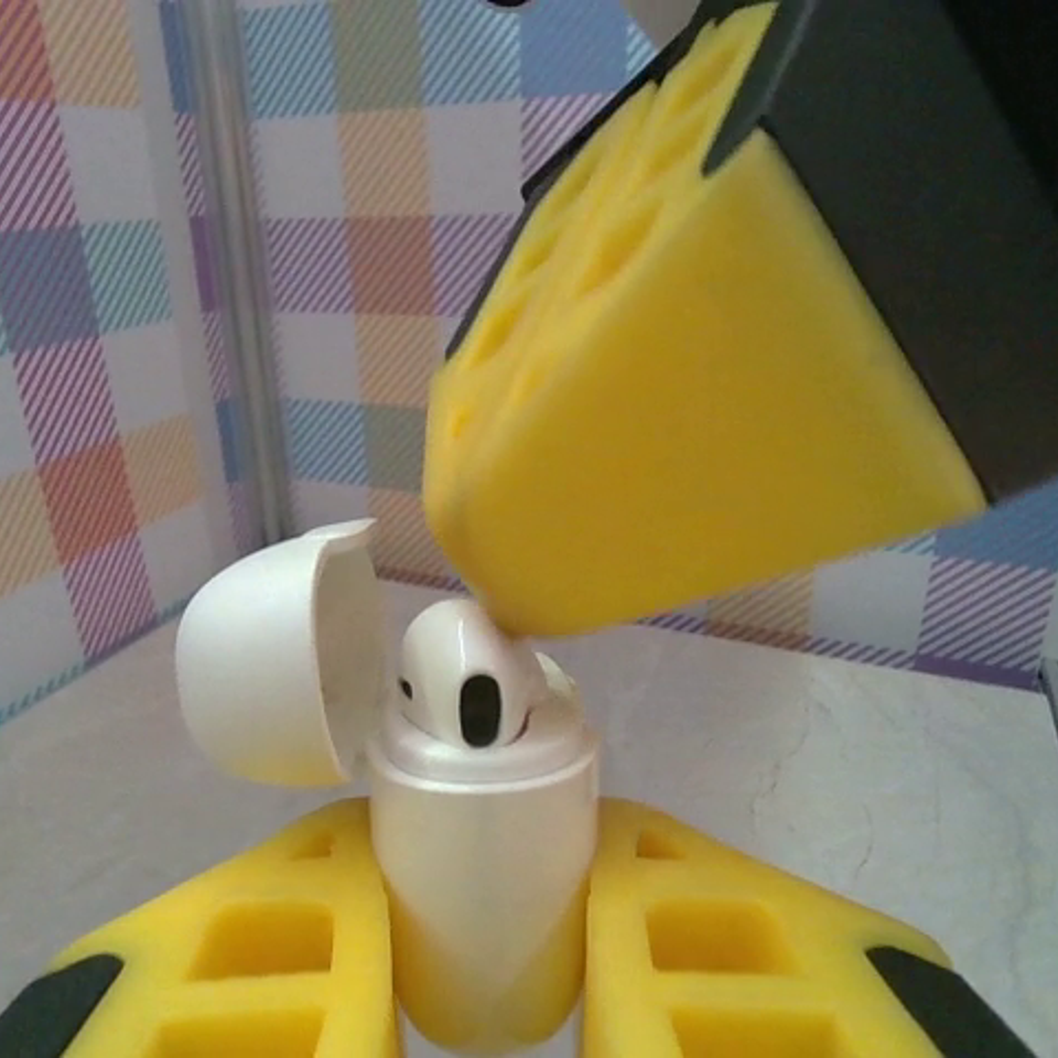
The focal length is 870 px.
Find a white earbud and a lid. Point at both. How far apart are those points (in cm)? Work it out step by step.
White earbud: at (468, 682), depth ≈ 6.9 cm
Lid: at (283, 673), depth ≈ 6.7 cm
Gap across the image ≈ 1.4 cm
Depth gap = 6.9 − 6.7 = 0.2 cm
Straight-line distance = √(gap across the image² + depth gap²) = √(1.4² + 0.2²) = 1.4 cm
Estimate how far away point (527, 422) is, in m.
0.062
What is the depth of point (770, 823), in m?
0.517
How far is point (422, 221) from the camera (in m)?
0.775
